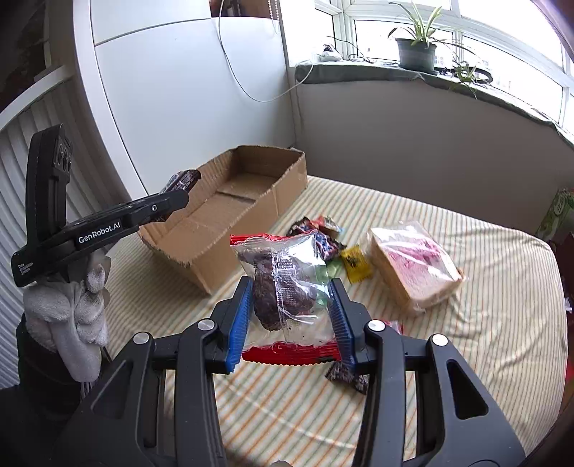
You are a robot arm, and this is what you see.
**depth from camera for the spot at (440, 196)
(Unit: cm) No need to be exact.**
64cm

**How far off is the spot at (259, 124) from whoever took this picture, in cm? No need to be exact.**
65cm

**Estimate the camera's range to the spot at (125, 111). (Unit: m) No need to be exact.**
0.30m

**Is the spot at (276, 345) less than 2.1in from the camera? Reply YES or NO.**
NO

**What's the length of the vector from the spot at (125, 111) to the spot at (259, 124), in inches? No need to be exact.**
17in

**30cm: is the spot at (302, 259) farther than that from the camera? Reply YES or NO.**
NO

